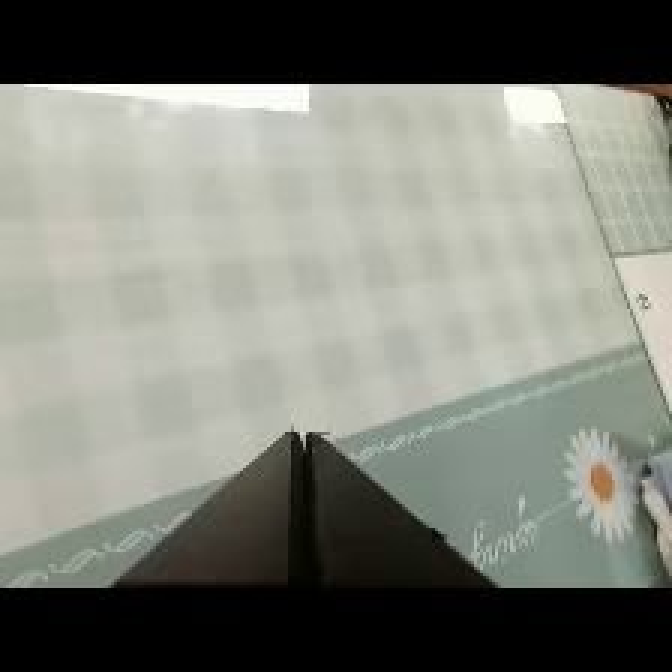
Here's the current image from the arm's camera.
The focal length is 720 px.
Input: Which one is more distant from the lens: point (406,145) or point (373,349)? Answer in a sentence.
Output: In this photo, of point (406,145) and point (373,349), the more distant one is point (406,145).
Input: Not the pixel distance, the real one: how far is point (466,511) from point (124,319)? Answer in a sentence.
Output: Point (466,511) and point (124,319) are 33.5 centimetres apart.
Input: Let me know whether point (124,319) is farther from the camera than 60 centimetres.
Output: no
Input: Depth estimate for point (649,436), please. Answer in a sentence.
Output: From the look of it, point (649,436) is 82.0 centimetres from the camera.
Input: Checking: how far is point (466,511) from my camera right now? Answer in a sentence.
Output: Point (466,511) lies at roughly 62.4 centimetres from the camera.
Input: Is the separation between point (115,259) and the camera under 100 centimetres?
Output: yes
